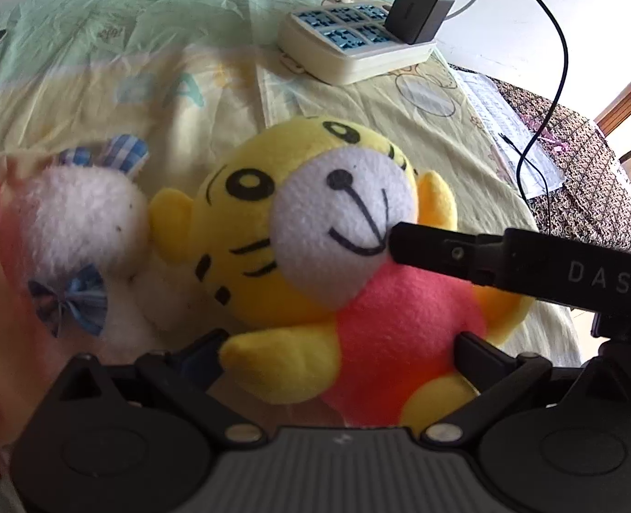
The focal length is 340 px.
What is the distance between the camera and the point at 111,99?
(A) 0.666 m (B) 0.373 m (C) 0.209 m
(C)
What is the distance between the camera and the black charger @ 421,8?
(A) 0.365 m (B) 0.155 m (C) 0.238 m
(C)
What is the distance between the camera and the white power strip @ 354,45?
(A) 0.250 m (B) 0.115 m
(A)
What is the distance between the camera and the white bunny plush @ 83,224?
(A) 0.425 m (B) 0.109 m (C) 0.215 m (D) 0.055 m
(B)
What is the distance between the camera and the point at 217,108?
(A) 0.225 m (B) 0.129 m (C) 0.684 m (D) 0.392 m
(A)
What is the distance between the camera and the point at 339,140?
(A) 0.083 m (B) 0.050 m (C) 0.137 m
(C)
